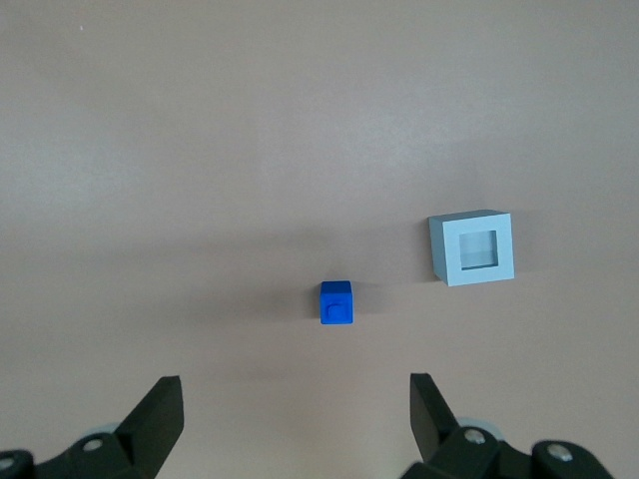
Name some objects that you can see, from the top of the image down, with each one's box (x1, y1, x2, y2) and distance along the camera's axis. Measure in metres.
blue block: [428, 210, 514, 286], 0.534 m
blue block: [320, 280, 353, 325], 0.544 m

